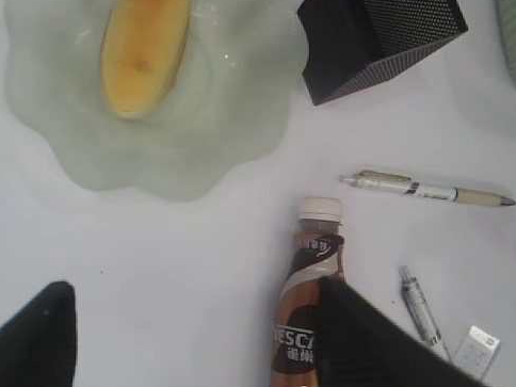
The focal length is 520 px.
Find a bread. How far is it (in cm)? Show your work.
Location: (144, 45)
Edge pixels: (107, 29), (184, 48)
Size in the image = √((184 − 107)² + (48 − 29)²) = 79 px
Physical size ≈ 5.6 cm
Distance = focal length × physical size / size in the image = 520 × 5.6 / 79 = 36.9 cm
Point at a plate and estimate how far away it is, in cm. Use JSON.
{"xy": [222, 117], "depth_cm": 42.0}
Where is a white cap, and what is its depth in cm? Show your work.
Location: (317, 208)
Edge pixels: (300, 207), (341, 211)
Size in the image = √((341 − 300)² + (211 − 207)²) = 41 px
Physical size ≈ 3.0 cm
Distance = focal length × physical size / size in the image = 520 × 3.0 / 41 = 38.0 cm
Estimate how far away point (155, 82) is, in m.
0.364
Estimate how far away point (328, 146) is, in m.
0.433
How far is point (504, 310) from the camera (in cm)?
43.0
